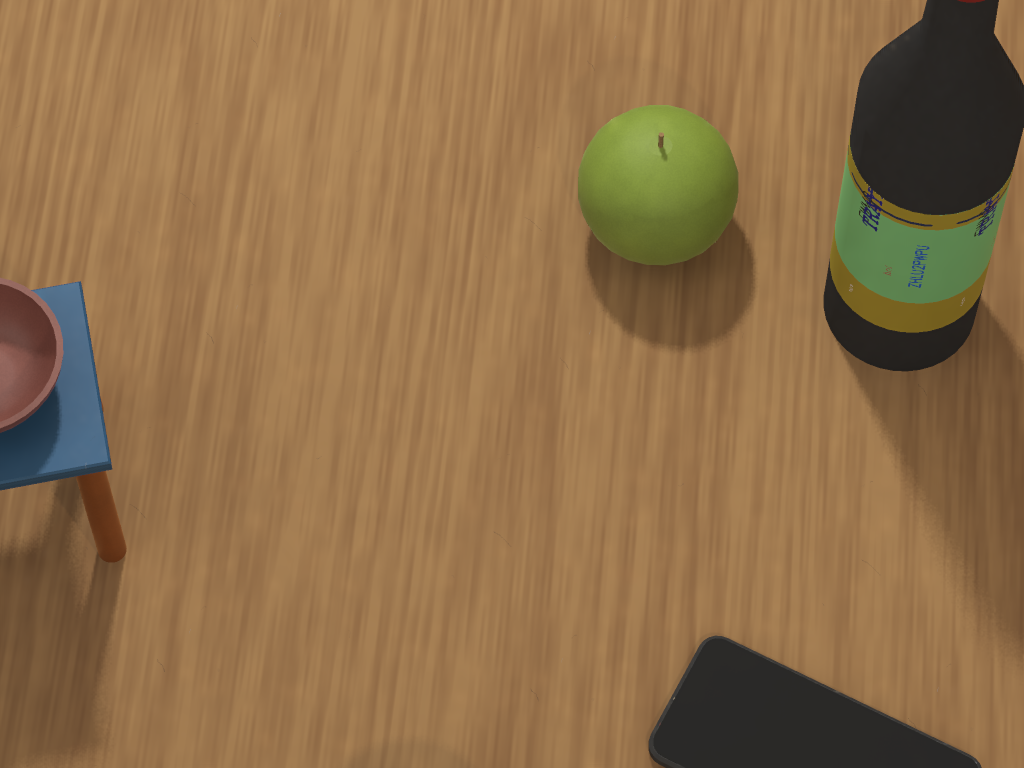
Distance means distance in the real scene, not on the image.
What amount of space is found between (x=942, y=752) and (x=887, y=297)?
21.6cm

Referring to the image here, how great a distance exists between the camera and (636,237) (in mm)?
1531

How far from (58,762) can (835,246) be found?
1.449 ft

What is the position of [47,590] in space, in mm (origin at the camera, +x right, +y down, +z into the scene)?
(-222, 99, 1497)

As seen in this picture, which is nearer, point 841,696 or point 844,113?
point 841,696

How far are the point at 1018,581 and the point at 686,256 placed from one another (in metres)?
0.227

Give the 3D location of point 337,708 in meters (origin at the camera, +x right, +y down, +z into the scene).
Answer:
(-0.082, 0.152, 1.468)

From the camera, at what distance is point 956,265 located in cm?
146.3

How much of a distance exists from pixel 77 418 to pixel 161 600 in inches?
4.71

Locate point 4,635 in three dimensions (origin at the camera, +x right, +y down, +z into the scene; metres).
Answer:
(-0.241, 0.119, 1.487)

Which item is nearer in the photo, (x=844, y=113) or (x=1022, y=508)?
(x=1022, y=508)

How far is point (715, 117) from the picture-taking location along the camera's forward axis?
5.315ft

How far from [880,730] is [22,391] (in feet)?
1.390

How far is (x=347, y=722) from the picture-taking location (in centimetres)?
146.5

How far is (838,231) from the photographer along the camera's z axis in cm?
149.4

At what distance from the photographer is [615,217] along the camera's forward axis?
1.530 meters

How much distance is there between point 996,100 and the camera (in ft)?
4.497

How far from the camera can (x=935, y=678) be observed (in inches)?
58.01

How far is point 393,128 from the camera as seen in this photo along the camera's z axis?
1618mm

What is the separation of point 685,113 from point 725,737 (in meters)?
0.311
